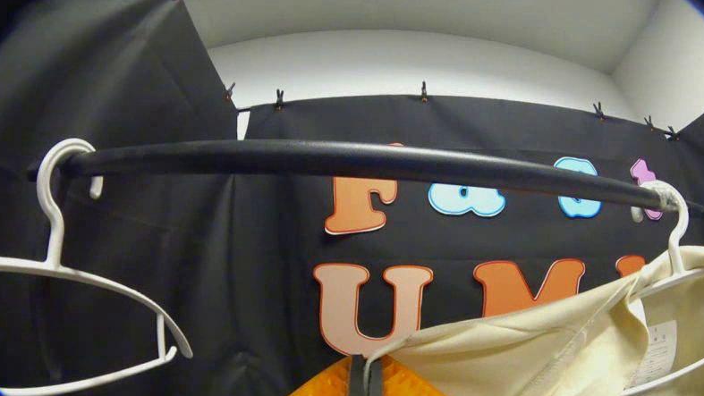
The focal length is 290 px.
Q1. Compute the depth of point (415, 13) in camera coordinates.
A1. 178.5 cm.

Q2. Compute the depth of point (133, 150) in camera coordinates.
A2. 12.1 cm.

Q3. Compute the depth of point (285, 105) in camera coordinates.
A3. 115.1 cm.

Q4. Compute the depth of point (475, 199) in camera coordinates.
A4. 77.6 cm.

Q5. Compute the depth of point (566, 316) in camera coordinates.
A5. 13.3 cm.

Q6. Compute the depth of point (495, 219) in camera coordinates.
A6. 73.9 cm.

